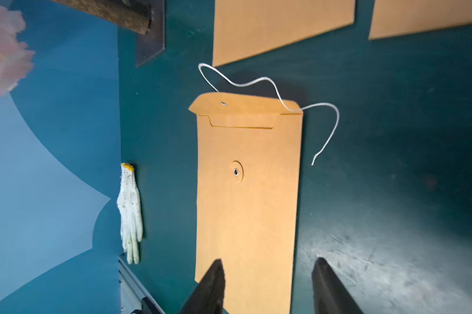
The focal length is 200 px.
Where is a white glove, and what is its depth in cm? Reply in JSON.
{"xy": [129, 208], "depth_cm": 49.0}
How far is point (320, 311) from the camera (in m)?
0.086
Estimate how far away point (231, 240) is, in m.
0.253
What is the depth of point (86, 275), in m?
0.565
